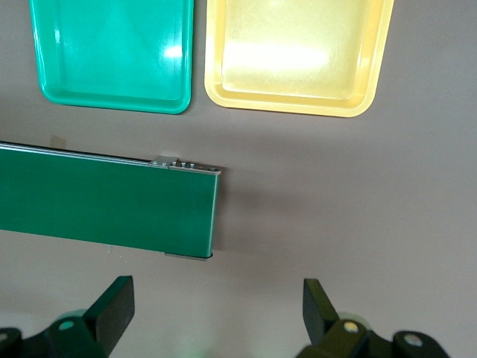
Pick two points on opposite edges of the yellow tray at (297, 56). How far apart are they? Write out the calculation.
Physical size ~ 26.5 cm
Edge pixels: (206, 58), (381, 58)
Apparent size = 381 - 206 = 175 px
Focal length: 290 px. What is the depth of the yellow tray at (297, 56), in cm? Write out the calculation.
Depth = focal length * physical size / apparent size = 290 * 26.5 / 175 = 43.9 cm
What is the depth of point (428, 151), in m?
0.483
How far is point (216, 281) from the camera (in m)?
0.586
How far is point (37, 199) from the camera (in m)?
0.480
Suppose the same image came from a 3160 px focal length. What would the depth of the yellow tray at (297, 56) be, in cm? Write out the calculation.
Depth = focal length * physical size / apparent size = 3160 * 26.5 / 175 = 478.5 cm
